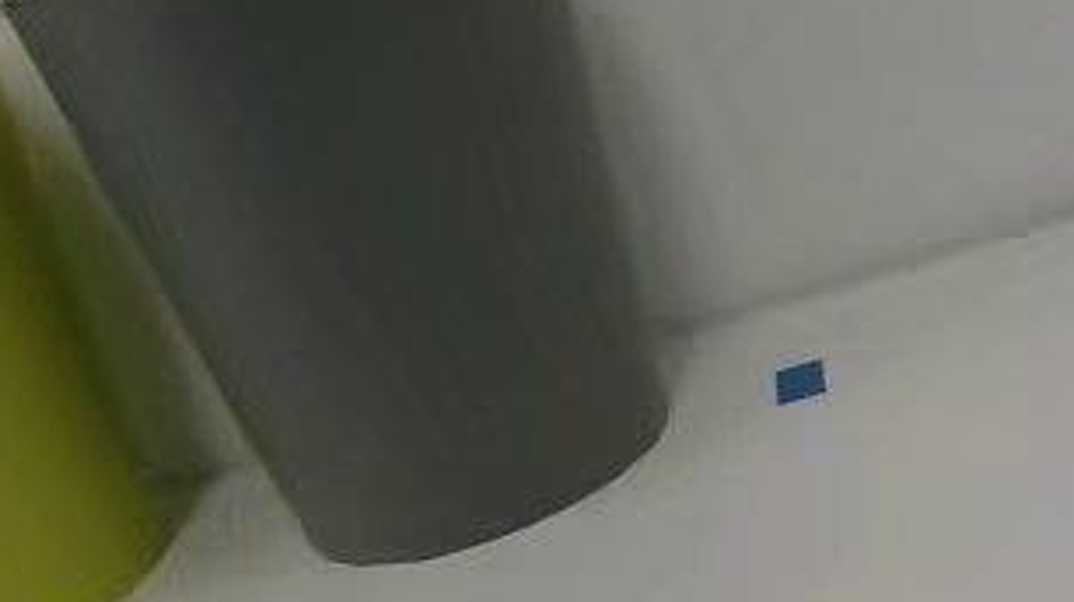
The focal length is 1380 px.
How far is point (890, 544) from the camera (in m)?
0.394
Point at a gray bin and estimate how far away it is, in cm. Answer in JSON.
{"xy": [369, 155], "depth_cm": 43.7}
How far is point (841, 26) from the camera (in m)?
0.579
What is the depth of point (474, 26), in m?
0.437
